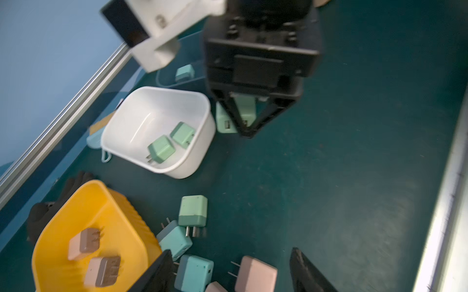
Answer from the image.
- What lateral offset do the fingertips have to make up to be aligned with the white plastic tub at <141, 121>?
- 8.9 in to the left
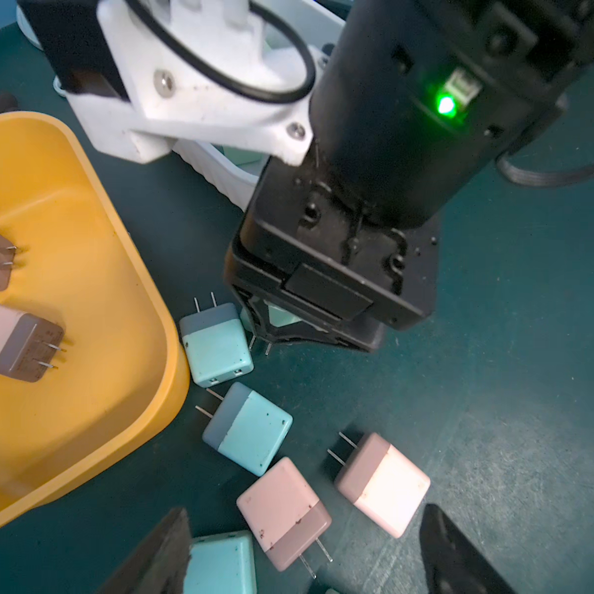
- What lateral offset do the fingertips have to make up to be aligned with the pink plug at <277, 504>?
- 0.6 in to the left
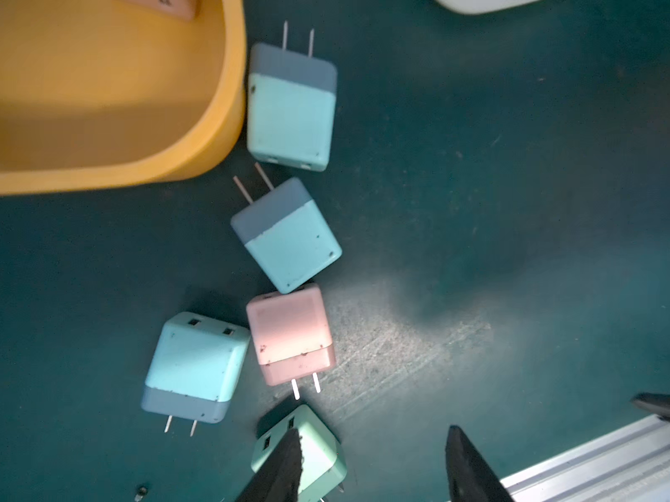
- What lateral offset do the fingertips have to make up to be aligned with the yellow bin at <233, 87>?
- 1.8 in to the left
